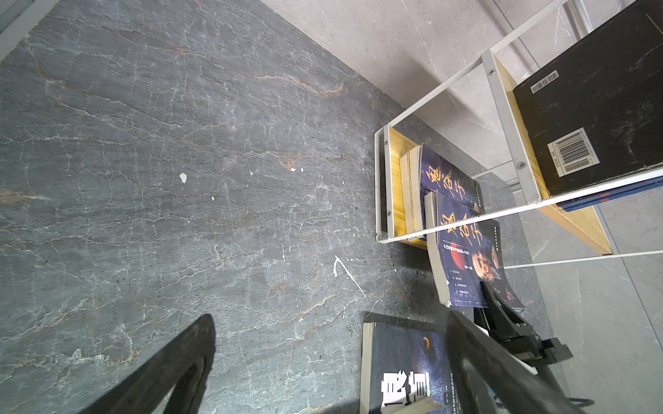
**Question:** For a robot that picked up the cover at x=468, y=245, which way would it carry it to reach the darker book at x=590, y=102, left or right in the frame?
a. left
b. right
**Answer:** b.

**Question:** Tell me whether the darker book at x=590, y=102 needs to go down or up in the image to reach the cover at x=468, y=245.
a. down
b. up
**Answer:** a.

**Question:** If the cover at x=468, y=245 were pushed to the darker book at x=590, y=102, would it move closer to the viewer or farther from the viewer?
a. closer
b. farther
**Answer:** a.

